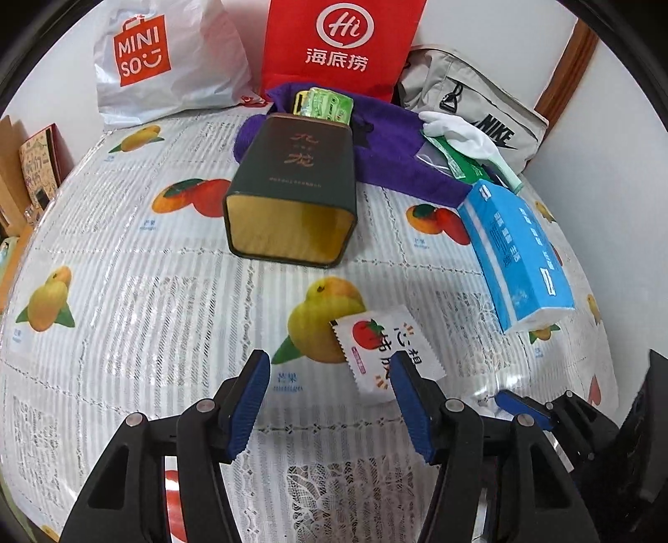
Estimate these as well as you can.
The camera is separated from the white glove near (464, 134) by 264 mm.
From the viewpoint of this photo, the fruit-print tablecloth near (125, 272) is 151 mm away.
In this image, the depth of the dark green tin near (292, 188) is roughly 137 mm.
Between pixel (316, 418) and the grey Nike pouch near (480, 109), the more distant from the lens is the grey Nike pouch near (480, 109).
Seen from the camera, pixel (258, 284) lies at a depth of 173 mm.
The estimated distance from the white glove near (464, 134) to the grey Nike pouch near (480, 109) is 151 mm.
Relative to the camera, pixel (187, 232) sits at a depth of 180 mm.
Ranking the blue tissue pack near (516, 255) and the green packet near (326, 105) by depth, the farther comes out as the green packet.
